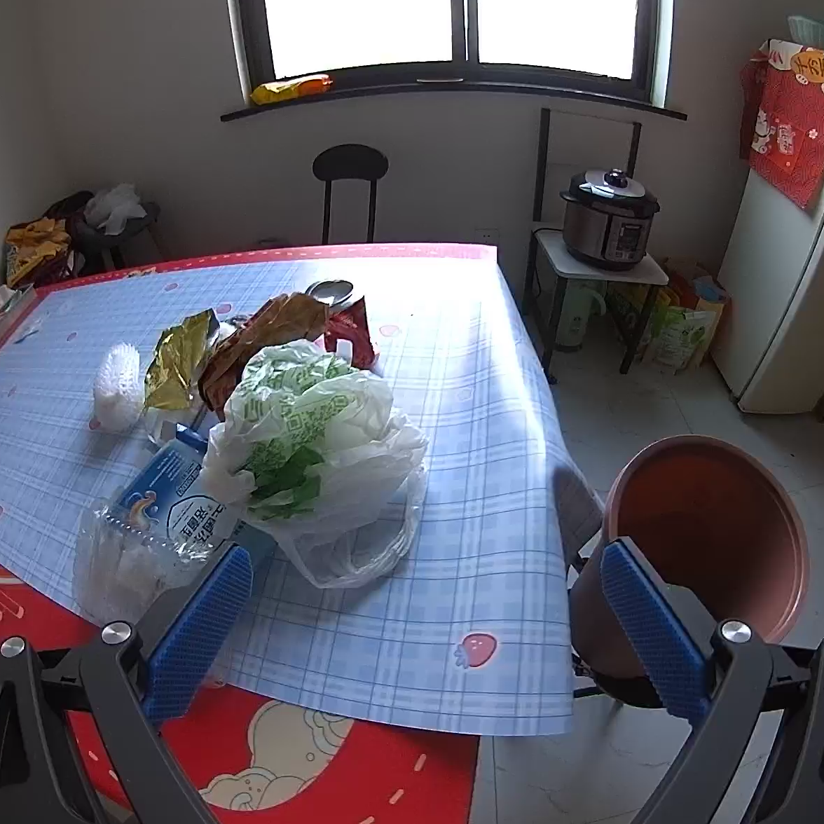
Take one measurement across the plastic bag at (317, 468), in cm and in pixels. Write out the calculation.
Real span ≈ 14.0 cm
Edges: (264, 530), (388, 386)
Span in the image = √((388 - 264)² + (530 - 386)²) = 190 px
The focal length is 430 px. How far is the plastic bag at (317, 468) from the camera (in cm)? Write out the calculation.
Depth = focal length × real span / span in the image = 430 × 14.0 / 190 = 31.7 cm
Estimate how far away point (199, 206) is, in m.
1.29
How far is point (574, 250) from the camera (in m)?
1.19
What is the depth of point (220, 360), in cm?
34.6
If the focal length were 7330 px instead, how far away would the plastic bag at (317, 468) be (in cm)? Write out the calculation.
Depth = focal length × real span / span in the image = 7330 × 14.0 / 190 = 540.1 cm
